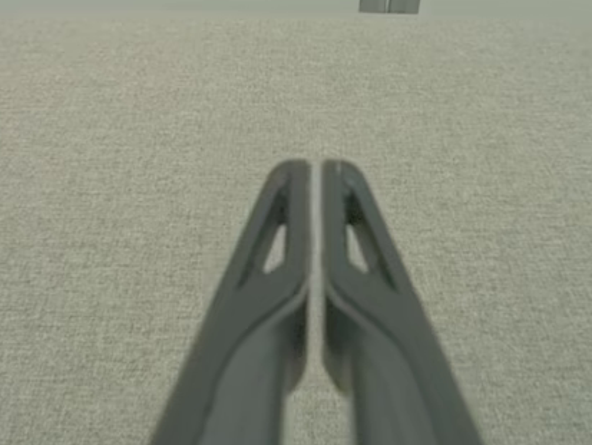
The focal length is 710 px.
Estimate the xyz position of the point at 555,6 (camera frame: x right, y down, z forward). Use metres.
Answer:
(0.315, -0.262, 0.819)

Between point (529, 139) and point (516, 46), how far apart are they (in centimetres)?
12.7

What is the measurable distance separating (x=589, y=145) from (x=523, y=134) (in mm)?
32

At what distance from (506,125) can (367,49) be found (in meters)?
0.117

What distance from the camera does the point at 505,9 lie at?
32.60 inches

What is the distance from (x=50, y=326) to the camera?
0.255m

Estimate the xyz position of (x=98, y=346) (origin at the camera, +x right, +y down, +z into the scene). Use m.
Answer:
(-0.069, 0.043, 0.249)

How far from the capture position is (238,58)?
16.52 inches

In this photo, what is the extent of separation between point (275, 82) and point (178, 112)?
62mm

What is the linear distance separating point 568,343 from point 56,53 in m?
0.340

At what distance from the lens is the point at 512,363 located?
246mm

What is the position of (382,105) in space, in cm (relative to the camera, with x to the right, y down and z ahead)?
(4.6, -6.4, 37.1)

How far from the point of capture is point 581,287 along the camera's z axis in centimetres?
27.1

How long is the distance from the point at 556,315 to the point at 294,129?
0.154 metres

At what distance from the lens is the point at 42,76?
0.401 m

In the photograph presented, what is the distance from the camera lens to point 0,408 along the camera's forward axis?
23.2cm

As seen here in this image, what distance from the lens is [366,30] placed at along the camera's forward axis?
465 mm

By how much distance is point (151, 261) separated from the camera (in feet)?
0.913
